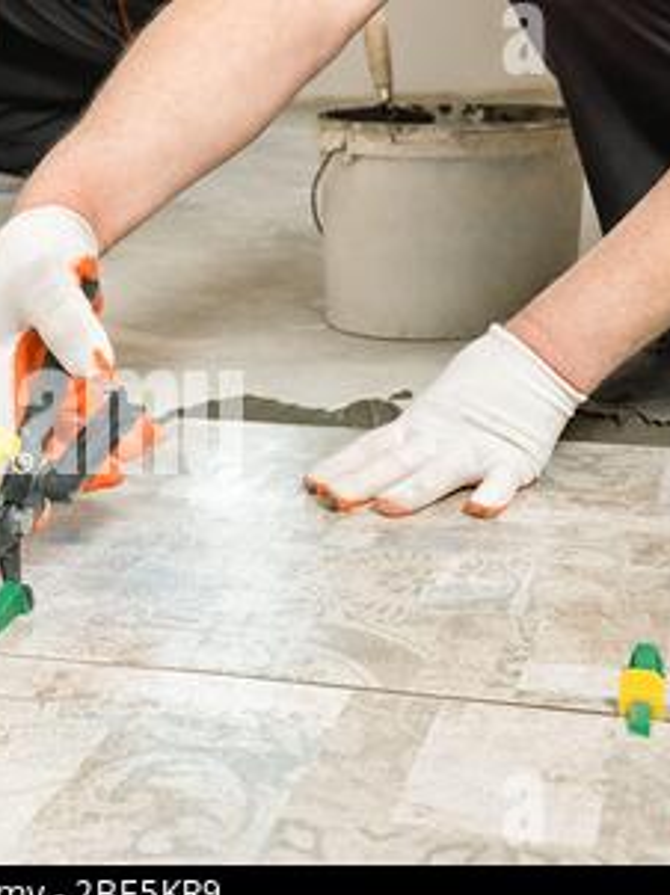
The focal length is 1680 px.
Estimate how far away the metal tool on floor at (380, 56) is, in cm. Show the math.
Edge pixels: (377, 12), (388, 104)
True size ≈ 12.3 cm
Size in pixels = √((388 − 377)² + (104 − 12)²) = 93 px
Depth = focal length × true size / size in pixels = 1680 × 12.3 / 93 = 222.2 cm
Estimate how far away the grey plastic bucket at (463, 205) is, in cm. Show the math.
Edge pixels: (312, 219), (583, 219)
True size ≈ 33.7 cm
Size in pixels = 583 − 312 = 271 px
Depth = focal length × true size / size in pixels = 1680 × 33.7 / 271 = 208.9 cm
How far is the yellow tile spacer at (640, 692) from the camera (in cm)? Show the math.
Edge pixels: (653, 670), (653, 720)
True size ≈ 3.1 cm
Size in pixels = 720 − 670 = 50 px
Depth = focal length × true size / size in pixels = 1680 × 3.1 / 50 = 104.2 cm
